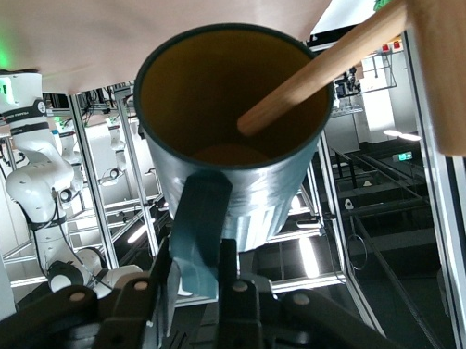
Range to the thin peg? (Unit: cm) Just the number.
12.4
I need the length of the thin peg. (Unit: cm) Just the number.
7.8
